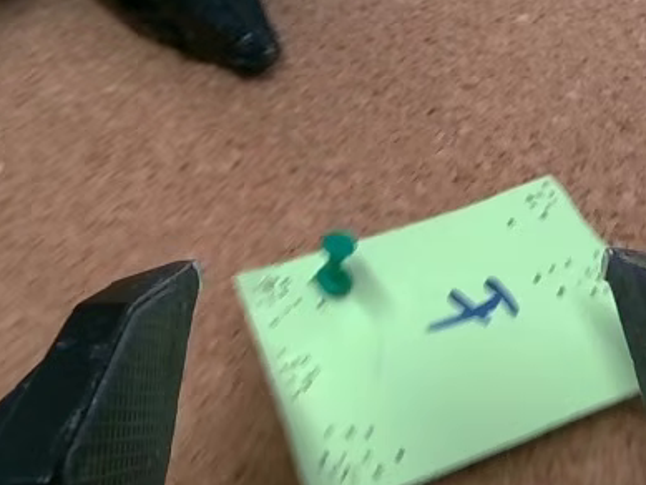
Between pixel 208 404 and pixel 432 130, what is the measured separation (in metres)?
0.081

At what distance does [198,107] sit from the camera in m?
0.164

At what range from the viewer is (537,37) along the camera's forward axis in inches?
6.74

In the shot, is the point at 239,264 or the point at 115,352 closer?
the point at 115,352

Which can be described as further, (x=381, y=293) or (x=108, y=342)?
(x=381, y=293)

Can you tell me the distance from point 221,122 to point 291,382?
0.069m

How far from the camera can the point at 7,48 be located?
0.178 m

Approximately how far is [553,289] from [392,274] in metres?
0.033

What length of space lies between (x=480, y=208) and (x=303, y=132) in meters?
0.046

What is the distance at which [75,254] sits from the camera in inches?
5.68

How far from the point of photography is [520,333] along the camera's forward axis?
13.0 cm

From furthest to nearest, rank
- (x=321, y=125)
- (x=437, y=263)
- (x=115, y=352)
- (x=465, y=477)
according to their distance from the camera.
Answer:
1. (x=321, y=125)
2. (x=437, y=263)
3. (x=465, y=477)
4. (x=115, y=352)

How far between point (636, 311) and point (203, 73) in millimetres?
120

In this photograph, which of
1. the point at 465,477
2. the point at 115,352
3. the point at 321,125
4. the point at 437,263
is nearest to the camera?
the point at 115,352

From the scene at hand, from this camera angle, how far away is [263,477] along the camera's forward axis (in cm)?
12.0

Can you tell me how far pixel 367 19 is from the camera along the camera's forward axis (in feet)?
0.582

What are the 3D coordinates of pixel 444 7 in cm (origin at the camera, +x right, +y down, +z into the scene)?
(3.4, -6.5, 17.8)

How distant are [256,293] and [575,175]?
78 millimetres

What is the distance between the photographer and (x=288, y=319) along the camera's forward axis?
5.29 inches

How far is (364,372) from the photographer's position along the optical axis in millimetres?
128

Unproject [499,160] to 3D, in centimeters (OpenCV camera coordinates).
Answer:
(4.2, -1.9, 15.2)

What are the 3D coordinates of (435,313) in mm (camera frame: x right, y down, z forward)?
(23, 14, 133)

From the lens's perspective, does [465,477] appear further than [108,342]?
Yes
